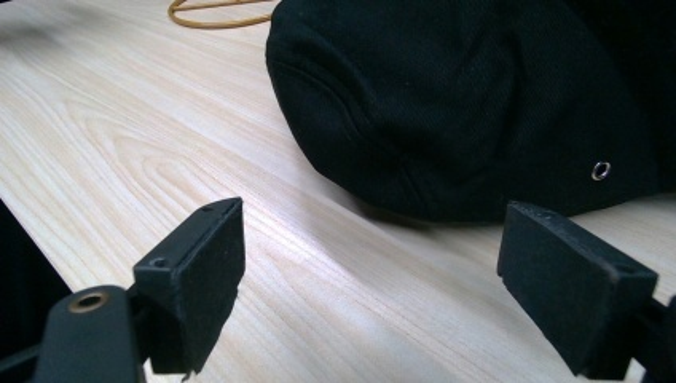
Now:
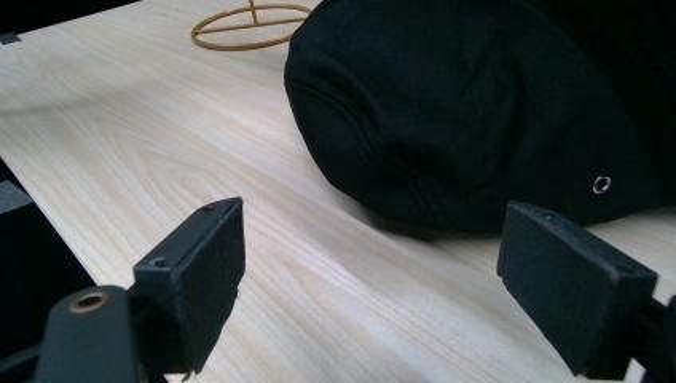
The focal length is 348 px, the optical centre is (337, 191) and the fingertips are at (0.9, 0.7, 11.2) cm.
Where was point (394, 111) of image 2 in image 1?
[384, 91]
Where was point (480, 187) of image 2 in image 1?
[475, 173]
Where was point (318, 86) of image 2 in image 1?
[302, 65]
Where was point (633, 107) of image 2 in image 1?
[636, 88]
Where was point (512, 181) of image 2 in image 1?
[509, 167]
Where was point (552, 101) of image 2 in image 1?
[552, 80]
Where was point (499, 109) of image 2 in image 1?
[497, 89]
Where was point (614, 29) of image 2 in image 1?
[621, 2]
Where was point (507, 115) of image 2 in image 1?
[505, 96]
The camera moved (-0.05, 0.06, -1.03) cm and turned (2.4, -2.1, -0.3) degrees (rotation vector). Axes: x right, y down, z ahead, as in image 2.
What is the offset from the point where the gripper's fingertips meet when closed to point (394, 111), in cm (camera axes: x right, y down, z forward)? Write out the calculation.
Match in image 1: (384, 91)
Lens distortion: small
Corrected for the turn = (384, 91) rotated by (-2.4, 2.1, 0.3) degrees = (397, 106)
Shift in y = 106 − 111 = -5 px, too small to triangulate
Depth by eye ≈ 14.8 cm
Right of the camera = (x − centre x) × depth ÷ focal length = (394 − 337) × 14.8 ÷ 348 = 2.4 cm
Down from the camera = (y − centre y) × depth ÷ focal length = (111 − 191) × 14.8 ÷ 348 = -3.4 cm
From the fingertips = (right, down, depth) − fingertips = (2.4, -3.4, 14.8) − (0.9, 0.7, 11.2) = (1.5, -4.1, 3.6) cm
If I closed now, would that point be between the fingertips? no
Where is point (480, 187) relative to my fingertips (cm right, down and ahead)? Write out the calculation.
Match in image 1: (475, 173)
Lens distortion: small
Corrected for the turn = (475, 173) rotated by (-2.4, 2.1, 0.3) degrees = (490, 188)
Shift in x = 490 − 480 = 10 px
Pixels from centre = 490 − 337 = 153 px
Depth = (focal length × move right − pixels from centre × move ahead) ÷ shift = (348 × (-0.05) − 153 × (-1.03)) ÷ 10 = (-17.4 − (-157.59)) ÷ 10 = 140.19 ÷ 10 = 14.0 cm
Right of the camera = (x − centre x) × depth ÷ focal length = (480 − 337) × 14.0 ÷ 348 = 5.8 cm
Down from the camera = (y − centre y) × depth ÷ focal length = (187 − 191) × 14.0 ÷ 348 = -0.2 cm
From the fingertips = (right, down, depth) − fingertips = (5.8, -0.2, 14.0) − (0.9, 0.7, 11.2) = (4.9, -0.9, 2.8) cm
If I closed now, would that point be between the fingertips? no
